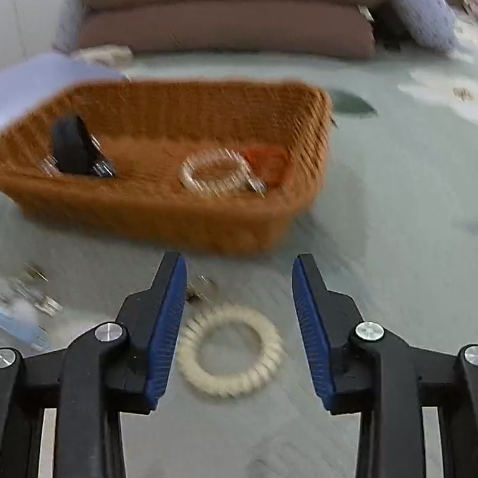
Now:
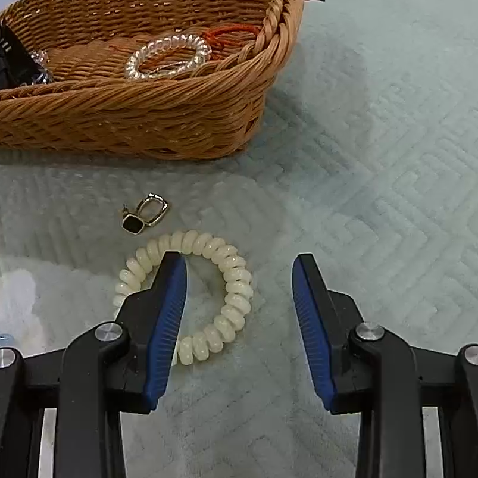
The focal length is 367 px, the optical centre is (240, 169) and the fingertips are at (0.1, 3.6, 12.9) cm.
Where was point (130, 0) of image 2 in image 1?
[177, 107]
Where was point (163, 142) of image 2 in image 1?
[213, 241]
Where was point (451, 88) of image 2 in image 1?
[433, 205]
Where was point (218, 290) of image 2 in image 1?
[255, 349]
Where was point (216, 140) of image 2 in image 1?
[255, 244]
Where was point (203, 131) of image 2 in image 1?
[247, 238]
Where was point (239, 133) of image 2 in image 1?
[272, 240]
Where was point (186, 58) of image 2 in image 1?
[229, 171]
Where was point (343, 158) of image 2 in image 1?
[344, 260]
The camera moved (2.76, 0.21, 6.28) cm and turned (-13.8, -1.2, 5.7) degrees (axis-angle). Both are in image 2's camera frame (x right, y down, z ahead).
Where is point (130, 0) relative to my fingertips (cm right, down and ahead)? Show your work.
Same point in image 1: (177, 107)
Lens distortion: too large to triangulate
Estimated depth ~ 27.2 cm
Right of the camera ~ -9.2 cm
Down from the camera ~ -14.1 cm
From the fingertips = (right, down, depth) - fingertips = (-9.2, -14.1, 27.2) - (0.1, 3.6, 12.9) = (-9.3, -17.7, 14.3) cm
Between the fingers? no
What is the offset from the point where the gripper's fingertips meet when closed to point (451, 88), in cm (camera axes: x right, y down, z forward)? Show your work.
Same point in image 1: (433, 205)
Lens distortion: too large to triangulate
Estimated depth ~ 19.7 cm
Right of the camera ~ 13.1 cm
Down from the camera ~ -5.1 cm
From the fingertips = (right, down, depth) - fingertips = (13.1, -5.1, 19.7) - (0.1, 3.6, 12.9) = (13.0, -8.7, 6.8) cm
Between the fingers? no
